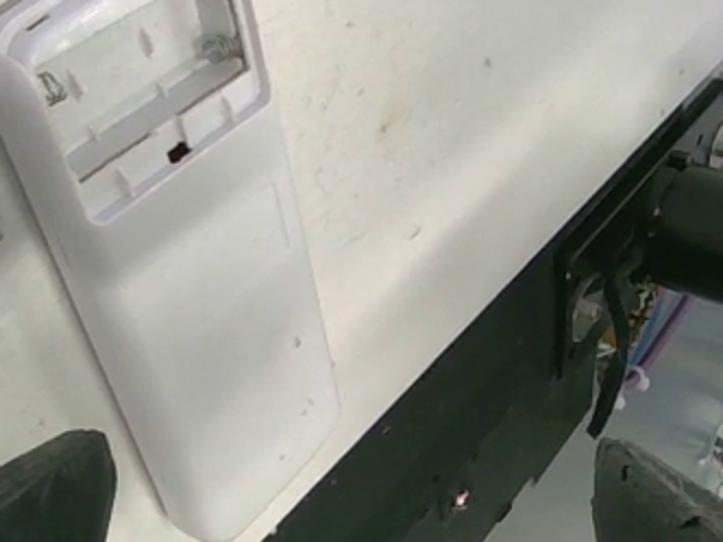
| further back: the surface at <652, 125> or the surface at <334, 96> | the surface at <652, 125> |
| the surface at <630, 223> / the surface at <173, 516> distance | 0.277 m |
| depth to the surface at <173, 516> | 0.223 m |
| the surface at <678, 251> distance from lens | 0.438 m |
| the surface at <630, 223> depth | 0.429 m |
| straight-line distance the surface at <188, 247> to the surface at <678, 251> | 0.311 m |
